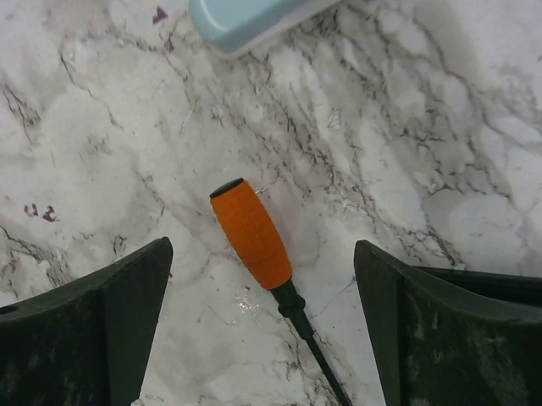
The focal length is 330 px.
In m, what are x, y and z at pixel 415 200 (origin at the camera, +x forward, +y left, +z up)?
(0.202, -0.087, 0.003)

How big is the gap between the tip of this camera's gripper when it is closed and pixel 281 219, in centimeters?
5.7

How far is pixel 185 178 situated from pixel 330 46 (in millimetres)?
114

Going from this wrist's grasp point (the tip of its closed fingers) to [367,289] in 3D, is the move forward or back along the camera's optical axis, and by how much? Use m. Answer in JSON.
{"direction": "back", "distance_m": 0.019}

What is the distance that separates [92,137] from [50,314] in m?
0.152

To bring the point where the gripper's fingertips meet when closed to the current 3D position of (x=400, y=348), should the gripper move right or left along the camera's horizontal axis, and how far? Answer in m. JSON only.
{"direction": "right", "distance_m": 0.043}

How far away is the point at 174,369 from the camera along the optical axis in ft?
0.721

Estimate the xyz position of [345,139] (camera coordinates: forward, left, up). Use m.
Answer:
(0.197, -0.043, 0.039)

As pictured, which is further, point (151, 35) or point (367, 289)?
point (151, 35)

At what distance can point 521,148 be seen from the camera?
0.197 meters

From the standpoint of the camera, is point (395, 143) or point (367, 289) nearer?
point (367, 289)

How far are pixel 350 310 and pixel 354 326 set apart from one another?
0.038 feet

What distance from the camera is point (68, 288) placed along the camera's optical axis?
0.305ft

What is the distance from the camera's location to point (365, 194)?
0.662 ft

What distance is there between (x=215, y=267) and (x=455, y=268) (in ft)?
0.498

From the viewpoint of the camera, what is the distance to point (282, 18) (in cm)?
16.5

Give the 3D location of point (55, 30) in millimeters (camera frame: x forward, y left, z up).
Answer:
(187, 124, 100)

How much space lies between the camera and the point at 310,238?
0.206 metres

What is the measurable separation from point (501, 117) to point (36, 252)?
297 millimetres

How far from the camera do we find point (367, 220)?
0.204 meters

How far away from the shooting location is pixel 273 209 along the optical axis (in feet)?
0.666

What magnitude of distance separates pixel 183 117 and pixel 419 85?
13.9cm

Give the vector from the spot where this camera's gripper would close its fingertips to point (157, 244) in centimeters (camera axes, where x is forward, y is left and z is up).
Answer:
(-1.2, 4.2, 0.3)

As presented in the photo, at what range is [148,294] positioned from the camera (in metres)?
0.125
